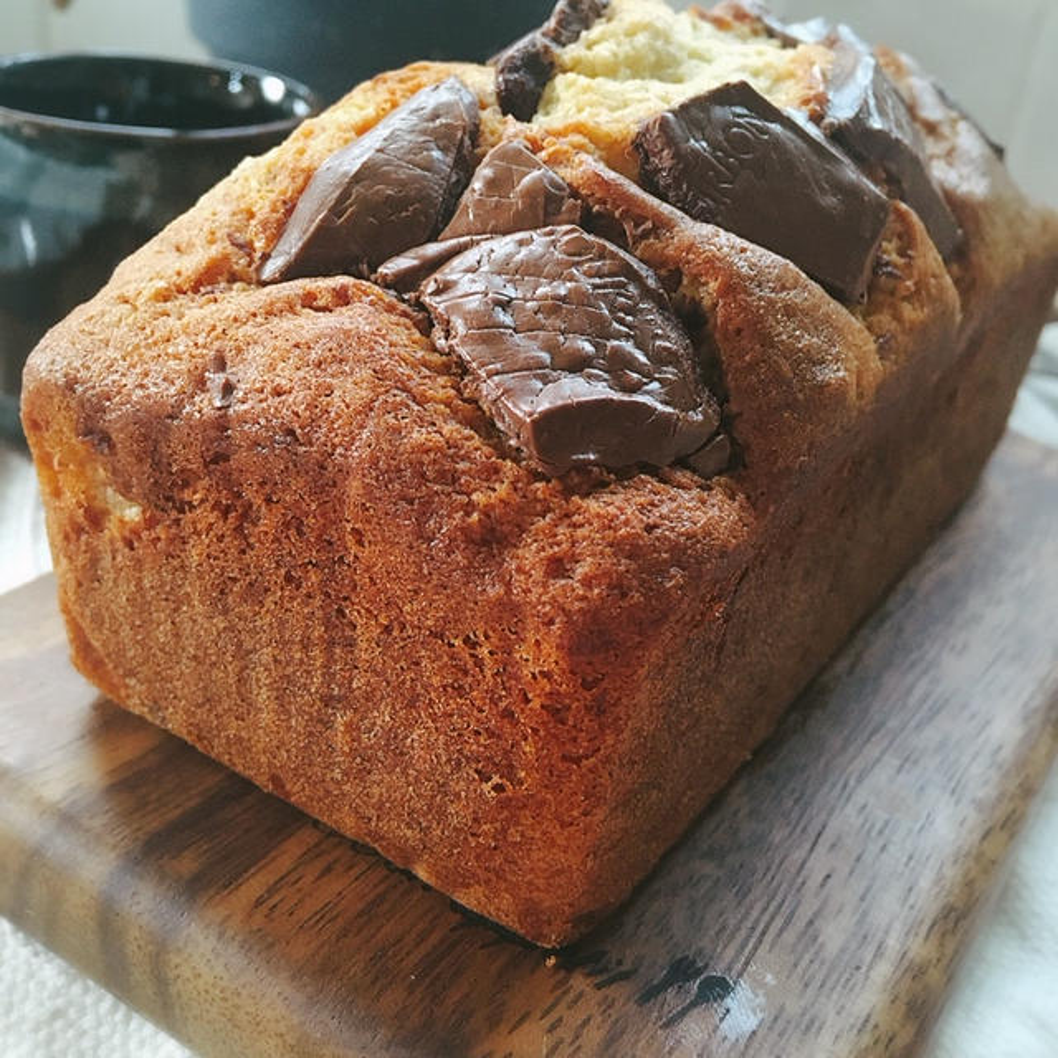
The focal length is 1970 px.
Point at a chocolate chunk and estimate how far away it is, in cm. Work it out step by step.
Position in the image: (571, 351)
Edge pixels: (448, 262), (700, 447)
Apparent size = √((700 - 448)² + (447 - 262)²) = 313 px
Real size ≈ 3.9 cm
Distance from the camera = focal length · real size / apparent size = 1970 · 3.9 / 313 = 24.5 cm
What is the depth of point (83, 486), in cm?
27.6
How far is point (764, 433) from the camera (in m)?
0.258
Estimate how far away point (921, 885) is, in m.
0.278
